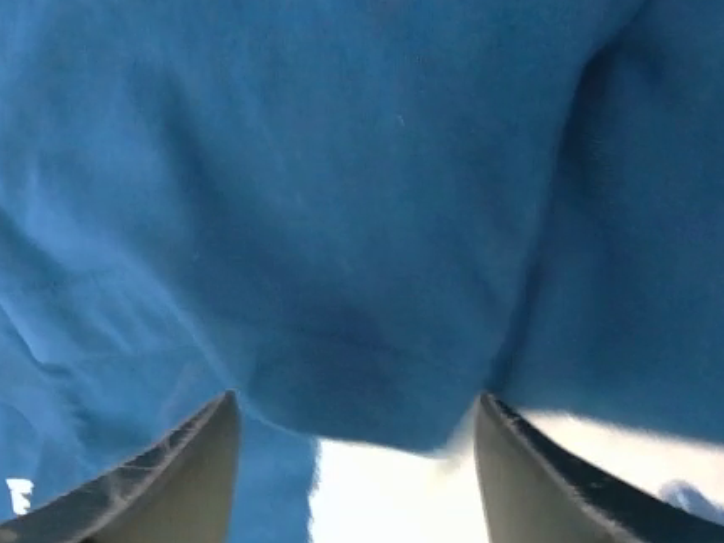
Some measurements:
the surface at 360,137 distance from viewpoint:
14 cm.
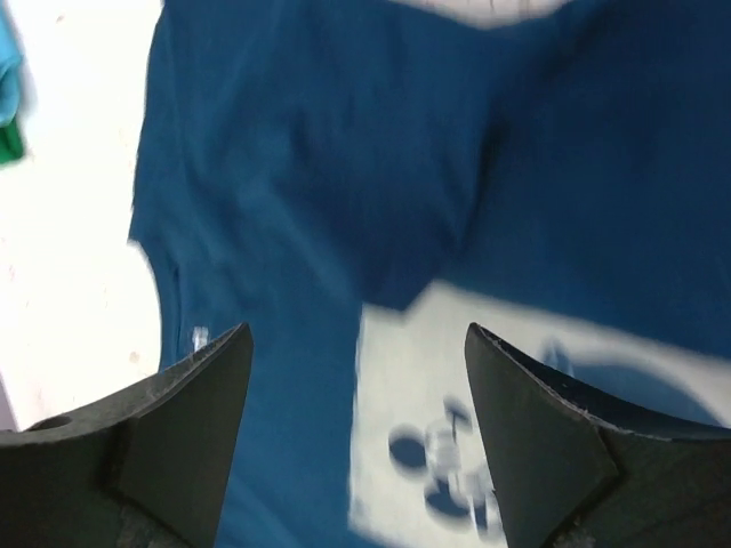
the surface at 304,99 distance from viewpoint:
21 cm.
